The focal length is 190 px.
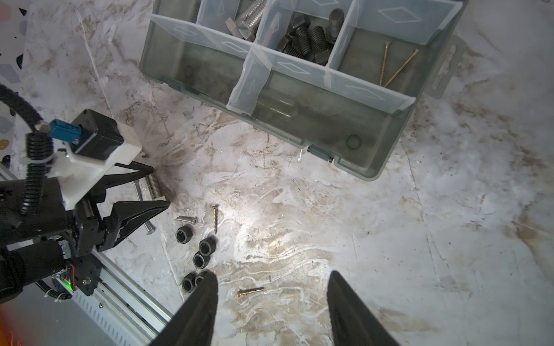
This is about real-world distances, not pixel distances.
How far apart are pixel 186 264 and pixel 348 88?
1.027ft

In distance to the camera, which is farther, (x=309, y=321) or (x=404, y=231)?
(x=309, y=321)

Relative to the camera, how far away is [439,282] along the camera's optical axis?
0.197 meters

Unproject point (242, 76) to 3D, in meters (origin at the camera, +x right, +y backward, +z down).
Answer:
(-0.030, -0.191, -0.088)

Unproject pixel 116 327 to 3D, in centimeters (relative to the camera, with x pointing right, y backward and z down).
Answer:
(-28.9, -35.9, 27.0)

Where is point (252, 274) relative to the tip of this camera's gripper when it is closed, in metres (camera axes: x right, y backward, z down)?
(-0.027, -0.171, 0.080)

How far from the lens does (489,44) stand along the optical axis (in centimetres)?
17.4

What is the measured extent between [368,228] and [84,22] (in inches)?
21.47

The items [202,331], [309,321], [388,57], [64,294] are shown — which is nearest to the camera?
[202,331]

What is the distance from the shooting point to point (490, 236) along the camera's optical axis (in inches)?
7.16

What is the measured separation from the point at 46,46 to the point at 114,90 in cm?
20.5

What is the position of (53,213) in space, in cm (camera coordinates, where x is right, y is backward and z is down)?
(-22.2, -19.6, 3.9)

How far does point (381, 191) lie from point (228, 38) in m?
0.215

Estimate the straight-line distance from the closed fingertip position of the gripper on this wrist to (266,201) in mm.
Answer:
158

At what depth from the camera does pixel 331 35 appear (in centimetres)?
19.7

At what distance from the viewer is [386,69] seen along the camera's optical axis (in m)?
0.198

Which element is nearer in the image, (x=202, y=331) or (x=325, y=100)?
(x=202, y=331)

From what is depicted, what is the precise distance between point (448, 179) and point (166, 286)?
15.97 inches

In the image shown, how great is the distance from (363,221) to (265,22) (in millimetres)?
215

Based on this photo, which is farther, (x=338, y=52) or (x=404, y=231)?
(x=404, y=231)

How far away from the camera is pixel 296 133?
0.764ft

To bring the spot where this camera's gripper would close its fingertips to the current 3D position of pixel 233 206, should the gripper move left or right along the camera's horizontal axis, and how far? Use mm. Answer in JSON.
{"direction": "left", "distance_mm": 53}

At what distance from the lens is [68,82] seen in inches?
14.30

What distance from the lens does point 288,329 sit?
25.3cm

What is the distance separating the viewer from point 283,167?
0.242 metres

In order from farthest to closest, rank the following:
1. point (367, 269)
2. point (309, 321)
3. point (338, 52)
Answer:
point (309, 321)
point (367, 269)
point (338, 52)

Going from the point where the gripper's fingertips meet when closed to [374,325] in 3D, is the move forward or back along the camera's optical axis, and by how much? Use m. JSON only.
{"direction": "back", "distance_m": 0.031}
